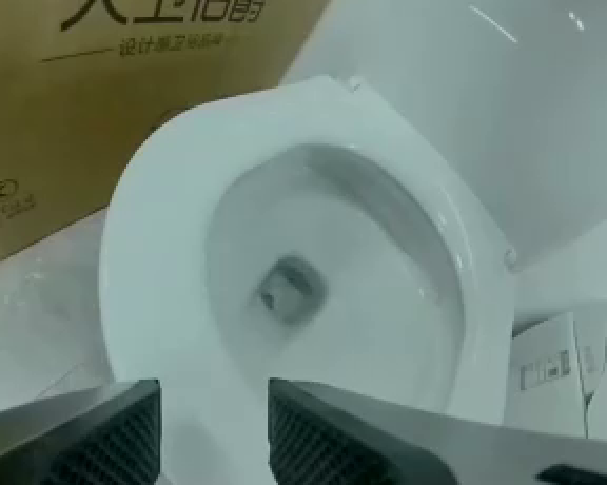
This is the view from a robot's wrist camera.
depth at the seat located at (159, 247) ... 15.2 centimeters
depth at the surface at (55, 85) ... 24.8 centimeters
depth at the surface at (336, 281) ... 47.1 centimeters
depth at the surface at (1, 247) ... 35.2 centimeters
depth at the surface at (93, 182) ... 44.3 centimeters
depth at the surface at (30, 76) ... 21.3 centimeters
